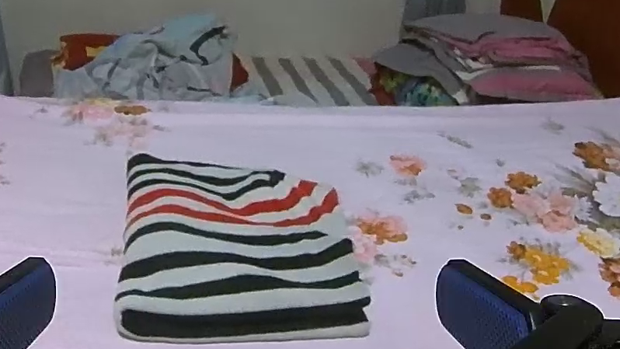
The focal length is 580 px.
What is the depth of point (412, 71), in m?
1.743
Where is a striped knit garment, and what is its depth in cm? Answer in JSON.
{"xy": [229, 254], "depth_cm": 51.7}
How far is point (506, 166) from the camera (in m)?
0.820
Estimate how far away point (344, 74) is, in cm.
217.6
